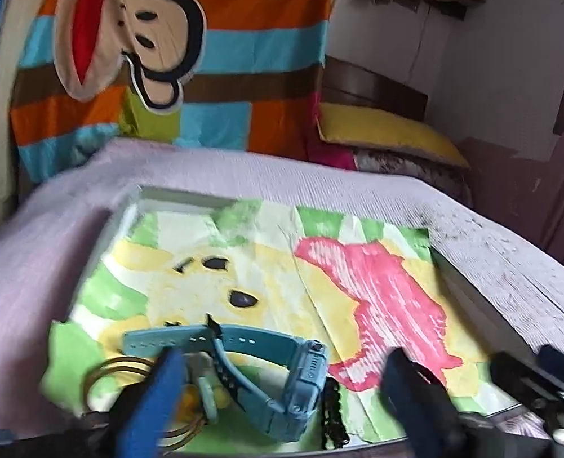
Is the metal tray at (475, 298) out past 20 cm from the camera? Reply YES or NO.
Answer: YES
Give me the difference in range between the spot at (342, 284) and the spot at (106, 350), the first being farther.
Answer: 16 cm
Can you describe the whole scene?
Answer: A shallow tray lined with a green, yellow and pink print sits on a pale bedspread, holding a blue curved band-like item, bangles and small black items. Behind it hang colourful fabric panels with a cartoon face, and a yellow pillow lies towards the right. Blurry dark gripper parts show along the bottom edge.
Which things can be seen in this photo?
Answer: A shallow tray with a colourful printed lining, a blue curved band-like item, some bangles, small black items, a bed, a yellow pillow and a striped cloth with a cartoon face.
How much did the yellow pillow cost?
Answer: The photo can't tell us that.
